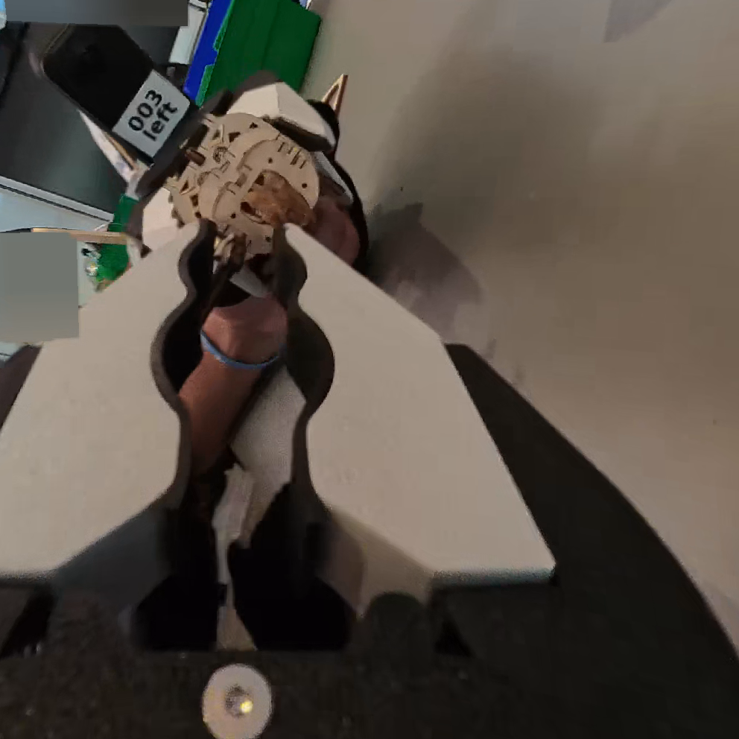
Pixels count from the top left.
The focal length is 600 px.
Q: Distance, the surface at 378,549 to the surface at 241,227?
1) 1in
2) 2in
3) 4in
A: 3
Q: What's the depth to the surface at 241,227?
1) 3in
2) 6in
A: 2
Q: Tell me the distance from the viewpoint to the surface at 530,725.
1) 4in
2) 1in
3) 2in
4) 7in
A: 3
Q: Work out which of the surface at 38,637 and the surface at 649,323 is closer to the camera.
1) the surface at 649,323
2) the surface at 38,637
A: 2
Q: Say which is more distant from the camera: the surface at 434,562 or the surface at 287,241.
1) the surface at 434,562
2) the surface at 287,241
A: 2
